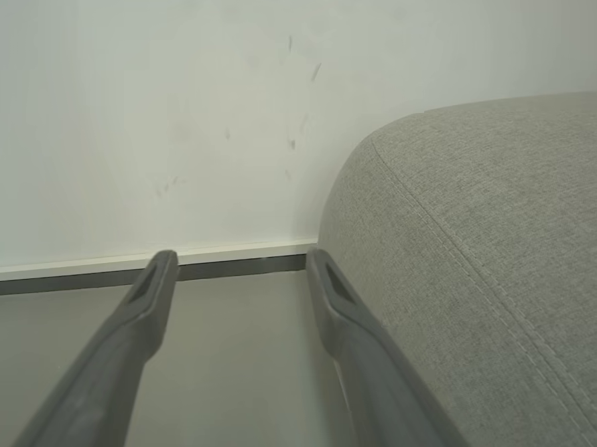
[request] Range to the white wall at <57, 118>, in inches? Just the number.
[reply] 15.9
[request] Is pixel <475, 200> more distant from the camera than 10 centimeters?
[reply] yes
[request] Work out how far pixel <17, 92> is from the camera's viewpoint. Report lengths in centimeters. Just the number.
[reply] 37.8
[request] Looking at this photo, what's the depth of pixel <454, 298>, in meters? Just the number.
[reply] 0.182
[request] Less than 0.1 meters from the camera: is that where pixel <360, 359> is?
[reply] yes
